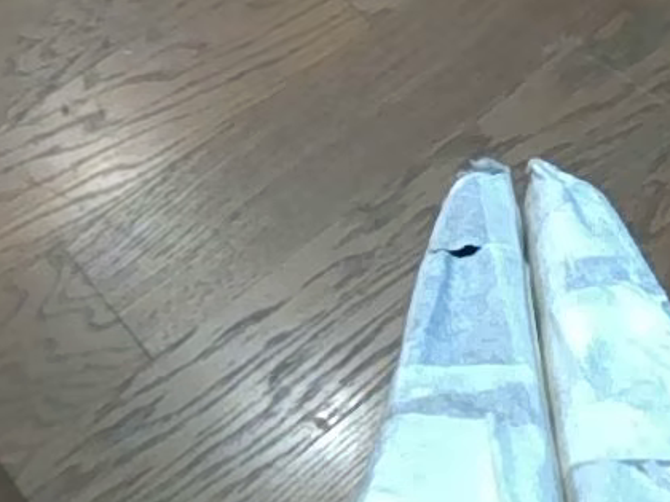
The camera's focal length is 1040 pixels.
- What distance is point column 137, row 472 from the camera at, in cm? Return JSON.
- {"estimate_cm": 76.4}
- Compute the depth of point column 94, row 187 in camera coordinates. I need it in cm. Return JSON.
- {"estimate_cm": 87.7}
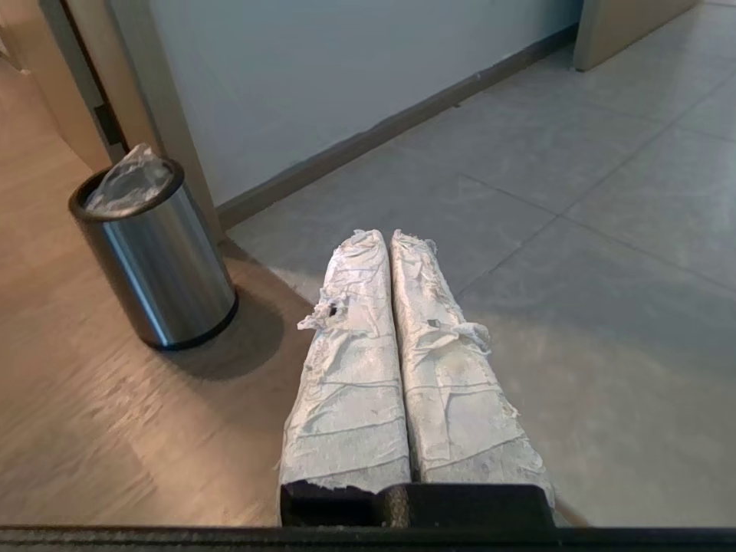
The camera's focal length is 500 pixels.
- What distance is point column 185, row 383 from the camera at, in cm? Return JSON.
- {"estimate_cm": 94.6}
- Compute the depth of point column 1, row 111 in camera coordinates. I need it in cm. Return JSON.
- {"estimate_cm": 209.6}
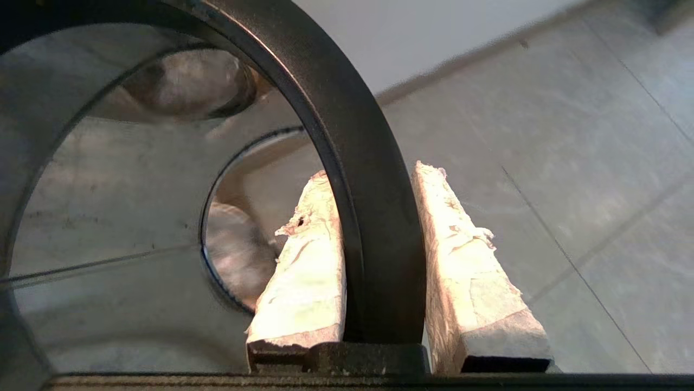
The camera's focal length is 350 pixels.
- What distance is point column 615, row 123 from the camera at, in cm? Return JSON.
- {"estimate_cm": 107.5}
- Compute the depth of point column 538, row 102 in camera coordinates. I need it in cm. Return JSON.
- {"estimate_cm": 105.8}
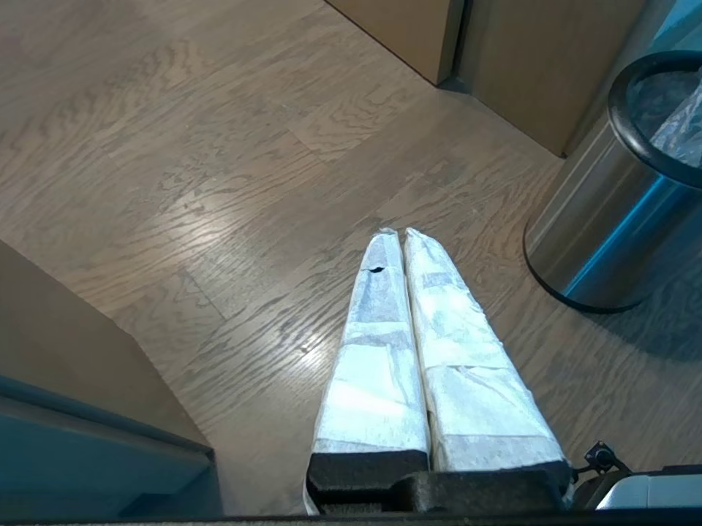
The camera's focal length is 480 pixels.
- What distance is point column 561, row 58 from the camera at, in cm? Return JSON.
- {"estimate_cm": 77.5}
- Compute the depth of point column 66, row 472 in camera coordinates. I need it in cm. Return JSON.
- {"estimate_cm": 40.1}
